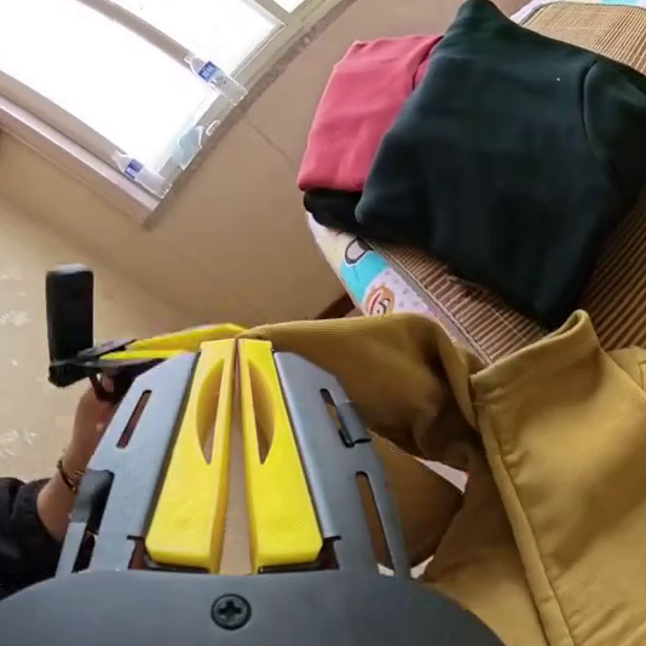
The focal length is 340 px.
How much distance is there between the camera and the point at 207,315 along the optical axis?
4.837 feet

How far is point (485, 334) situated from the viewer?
323 mm

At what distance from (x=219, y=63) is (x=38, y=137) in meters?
0.739

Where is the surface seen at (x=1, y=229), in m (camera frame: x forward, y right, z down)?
(0.809, -1.093, -0.374)

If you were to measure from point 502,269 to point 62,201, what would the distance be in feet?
4.611

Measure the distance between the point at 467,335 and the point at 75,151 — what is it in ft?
4.533

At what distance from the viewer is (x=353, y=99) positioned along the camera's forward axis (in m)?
0.455

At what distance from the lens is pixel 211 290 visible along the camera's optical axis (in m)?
1.404

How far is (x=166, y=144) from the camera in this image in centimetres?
115.3

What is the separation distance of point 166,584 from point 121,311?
1.284m

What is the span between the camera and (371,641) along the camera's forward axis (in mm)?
40

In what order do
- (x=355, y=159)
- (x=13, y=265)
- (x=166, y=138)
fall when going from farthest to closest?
1. (x=166, y=138)
2. (x=13, y=265)
3. (x=355, y=159)

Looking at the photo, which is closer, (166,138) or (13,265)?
(13,265)

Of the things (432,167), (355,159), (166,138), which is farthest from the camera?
(166,138)

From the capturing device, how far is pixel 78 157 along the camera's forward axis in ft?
3.100

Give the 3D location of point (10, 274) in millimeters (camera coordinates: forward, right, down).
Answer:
(750, -953, -183)

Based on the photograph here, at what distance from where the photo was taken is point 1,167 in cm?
82.7

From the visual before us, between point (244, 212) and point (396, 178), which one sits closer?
point (396, 178)

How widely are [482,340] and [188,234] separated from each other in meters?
1.187

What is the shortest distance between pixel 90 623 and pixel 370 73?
0.618 metres

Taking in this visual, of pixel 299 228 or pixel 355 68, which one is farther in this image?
pixel 299 228

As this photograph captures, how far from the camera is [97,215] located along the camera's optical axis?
42.29 inches

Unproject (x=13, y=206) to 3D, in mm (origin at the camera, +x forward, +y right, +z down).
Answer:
(918, -1167, -509)
